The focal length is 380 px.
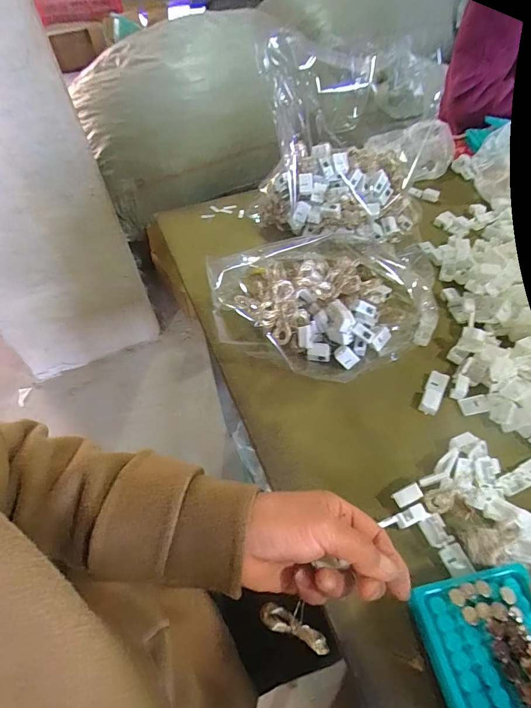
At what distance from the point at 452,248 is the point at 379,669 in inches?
20.19

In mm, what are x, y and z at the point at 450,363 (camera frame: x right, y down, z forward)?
(221, 12, 453)

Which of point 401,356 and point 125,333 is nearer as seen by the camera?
point 401,356

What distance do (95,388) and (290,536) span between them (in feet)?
4.036

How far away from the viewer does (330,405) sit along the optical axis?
0.431 meters

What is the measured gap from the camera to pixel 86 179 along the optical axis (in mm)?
896

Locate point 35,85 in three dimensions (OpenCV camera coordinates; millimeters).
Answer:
(-433, -506, 715)

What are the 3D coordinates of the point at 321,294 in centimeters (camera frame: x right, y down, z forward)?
(6.8, -7.2, 45.9)

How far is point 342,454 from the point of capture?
391mm

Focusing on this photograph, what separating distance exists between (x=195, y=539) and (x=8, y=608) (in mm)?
111

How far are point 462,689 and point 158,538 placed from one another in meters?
0.237

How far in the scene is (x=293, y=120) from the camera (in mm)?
535

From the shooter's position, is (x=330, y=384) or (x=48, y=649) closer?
(x=48, y=649)

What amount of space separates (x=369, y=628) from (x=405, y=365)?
269mm

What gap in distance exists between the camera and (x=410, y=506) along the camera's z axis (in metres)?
0.344

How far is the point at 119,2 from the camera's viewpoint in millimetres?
1317

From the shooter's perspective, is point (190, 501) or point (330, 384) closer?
point (190, 501)

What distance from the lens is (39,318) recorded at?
111.0cm

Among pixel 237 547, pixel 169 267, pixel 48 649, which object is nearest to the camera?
pixel 48 649

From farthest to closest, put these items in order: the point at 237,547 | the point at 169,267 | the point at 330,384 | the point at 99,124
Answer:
1. the point at 169,267
2. the point at 99,124
3. the point at 330,384
4. the point at 237,547

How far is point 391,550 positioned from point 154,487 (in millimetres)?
175

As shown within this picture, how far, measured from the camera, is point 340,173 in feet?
1.752

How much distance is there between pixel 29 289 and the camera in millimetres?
1033
